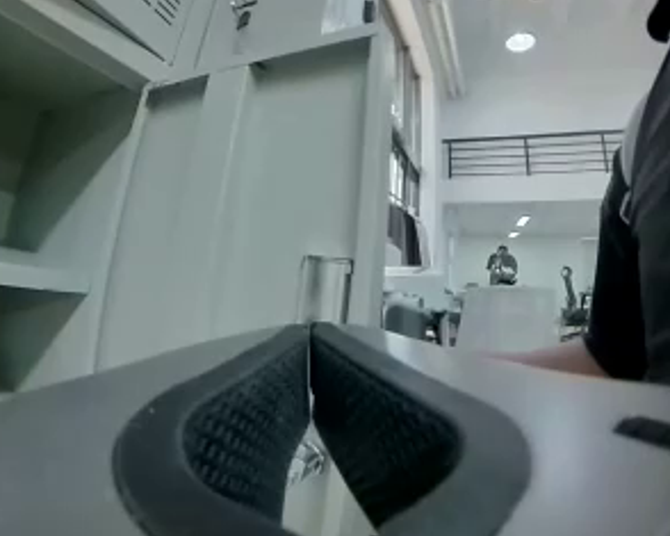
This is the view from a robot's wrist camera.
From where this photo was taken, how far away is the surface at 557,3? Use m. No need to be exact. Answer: roughly 3.27 meters
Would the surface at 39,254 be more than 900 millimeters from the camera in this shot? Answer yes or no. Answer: no
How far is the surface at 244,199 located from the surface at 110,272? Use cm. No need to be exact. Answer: roughly 16 centimeters
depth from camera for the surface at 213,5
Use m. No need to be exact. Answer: roughly 0.34 meters
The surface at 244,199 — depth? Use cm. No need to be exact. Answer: roughly 28 centimeters
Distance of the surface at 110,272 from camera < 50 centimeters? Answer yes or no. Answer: yes
